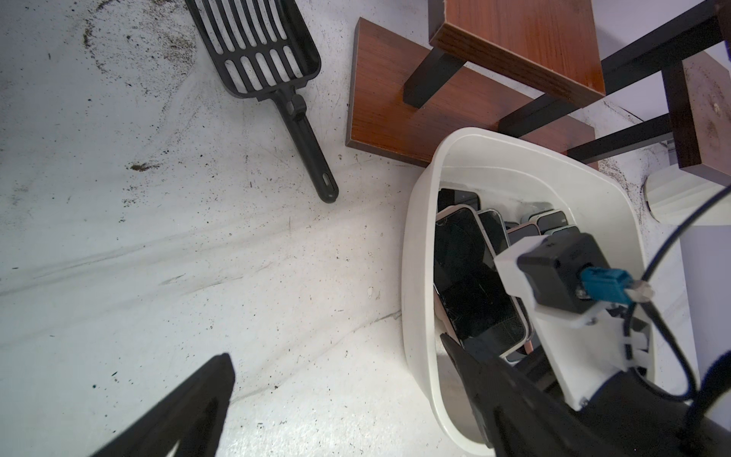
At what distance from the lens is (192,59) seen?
0.24 meters

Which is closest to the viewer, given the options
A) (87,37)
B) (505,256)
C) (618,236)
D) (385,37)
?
(505,256)

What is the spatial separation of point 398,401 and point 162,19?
42.0 centimetres

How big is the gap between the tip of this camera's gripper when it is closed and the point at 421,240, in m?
0.15

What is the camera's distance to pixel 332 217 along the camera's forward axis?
27.3 cm

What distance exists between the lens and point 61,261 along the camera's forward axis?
189 mm

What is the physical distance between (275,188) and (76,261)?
0.16m

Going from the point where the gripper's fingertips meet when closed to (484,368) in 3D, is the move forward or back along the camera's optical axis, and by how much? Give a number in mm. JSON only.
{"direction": "forward", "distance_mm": 99}

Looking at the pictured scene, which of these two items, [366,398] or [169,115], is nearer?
[169,115]

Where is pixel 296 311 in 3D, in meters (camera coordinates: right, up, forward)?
(-0.061, -0.077, 0.246)

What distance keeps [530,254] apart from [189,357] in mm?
265

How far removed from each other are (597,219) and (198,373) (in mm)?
490

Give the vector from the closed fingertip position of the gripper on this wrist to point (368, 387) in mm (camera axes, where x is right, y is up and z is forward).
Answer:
(8, -103, 165)

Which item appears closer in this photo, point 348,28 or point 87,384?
point 87,384

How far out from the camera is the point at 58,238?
0.624 feet

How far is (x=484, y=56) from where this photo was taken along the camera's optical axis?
16.6 centimetres

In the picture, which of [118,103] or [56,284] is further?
[118,103]

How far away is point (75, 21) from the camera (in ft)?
0.70

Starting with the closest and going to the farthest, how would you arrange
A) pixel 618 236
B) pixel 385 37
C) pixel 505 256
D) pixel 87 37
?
pixel 505 256 < pixel 87 37 < pixel 385 37 < pixel 618 236

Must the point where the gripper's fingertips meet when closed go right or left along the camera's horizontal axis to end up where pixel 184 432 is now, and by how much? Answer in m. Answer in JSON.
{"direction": "left", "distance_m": 0.047}

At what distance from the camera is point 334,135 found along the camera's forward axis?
0.29m

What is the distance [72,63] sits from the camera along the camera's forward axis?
208 millimetres

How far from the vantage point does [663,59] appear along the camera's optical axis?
9.34 inches

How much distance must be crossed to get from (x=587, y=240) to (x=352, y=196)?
20.0 centimetres

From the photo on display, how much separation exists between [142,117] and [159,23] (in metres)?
0.09

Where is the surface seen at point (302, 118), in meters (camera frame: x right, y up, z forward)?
(-0.058, 0.100, 0.257)

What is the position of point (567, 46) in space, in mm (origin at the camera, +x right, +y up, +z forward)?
(153, 123, 188)
